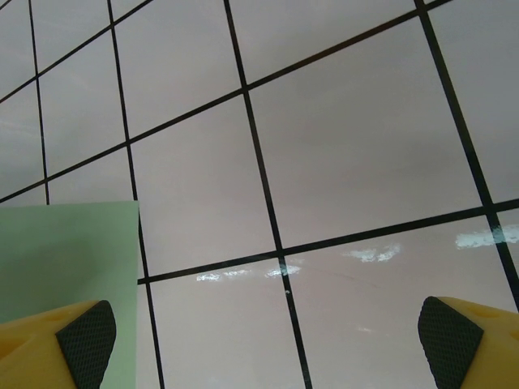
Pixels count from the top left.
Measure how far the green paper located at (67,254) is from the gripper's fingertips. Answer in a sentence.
From the fingertips, the distance to the green paper comes to 223 mm.
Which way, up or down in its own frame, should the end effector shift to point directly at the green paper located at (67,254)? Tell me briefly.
The gripper should go down.
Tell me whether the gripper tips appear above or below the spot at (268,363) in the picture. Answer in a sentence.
In the picture, the gripper tips are above the spot at (268,363).
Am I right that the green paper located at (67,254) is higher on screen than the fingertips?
Yes.
